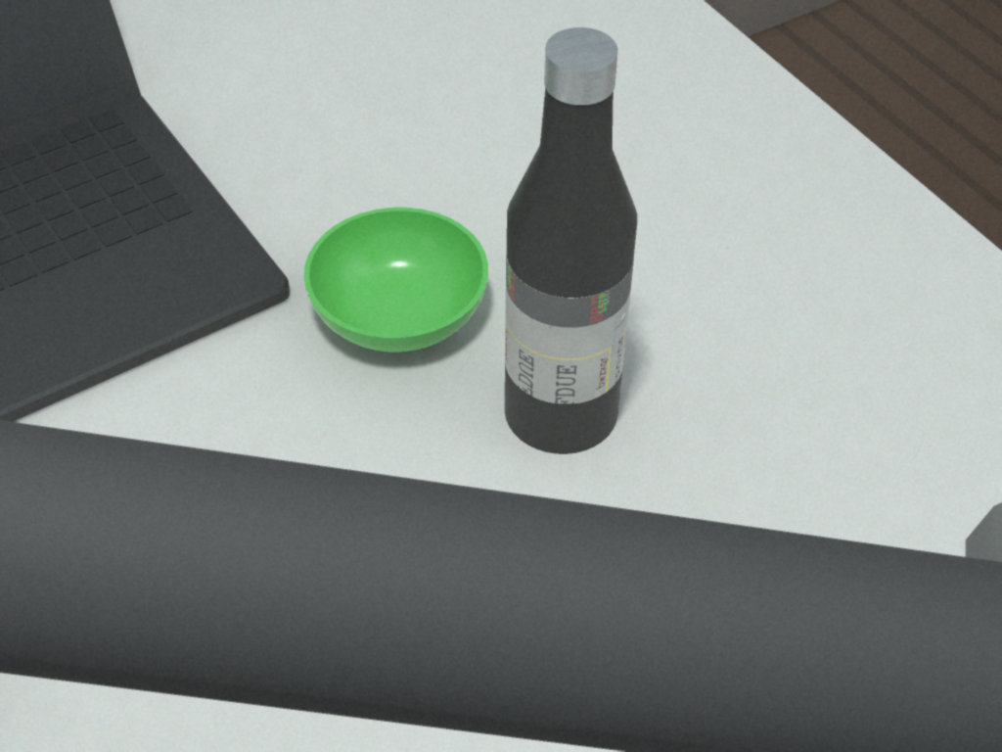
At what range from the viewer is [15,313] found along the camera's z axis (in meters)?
0.827

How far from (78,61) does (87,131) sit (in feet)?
0.142

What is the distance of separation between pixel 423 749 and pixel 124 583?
37.4cm

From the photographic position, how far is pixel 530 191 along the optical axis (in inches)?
26.50

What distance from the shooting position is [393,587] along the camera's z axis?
1.070 feet

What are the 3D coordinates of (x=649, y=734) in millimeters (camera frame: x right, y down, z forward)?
(33, 80, 339)

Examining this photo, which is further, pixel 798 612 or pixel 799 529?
pixel 799 529

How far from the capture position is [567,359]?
72.6 centimetres

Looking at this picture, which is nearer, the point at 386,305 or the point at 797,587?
the point at 797,587

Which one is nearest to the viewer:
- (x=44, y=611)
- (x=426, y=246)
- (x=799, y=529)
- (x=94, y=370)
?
(x=44, y=611)

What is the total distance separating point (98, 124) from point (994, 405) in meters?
0.549

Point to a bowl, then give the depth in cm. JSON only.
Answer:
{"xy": [396, 278], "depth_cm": 85.8}

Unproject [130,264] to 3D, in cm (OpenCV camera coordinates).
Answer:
(-20.7, -6.2, 85.3)

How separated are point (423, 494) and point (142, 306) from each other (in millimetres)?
524

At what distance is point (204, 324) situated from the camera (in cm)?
82.5

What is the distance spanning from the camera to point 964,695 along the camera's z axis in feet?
1.108

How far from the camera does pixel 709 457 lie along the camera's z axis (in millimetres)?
780

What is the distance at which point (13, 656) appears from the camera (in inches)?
12.85
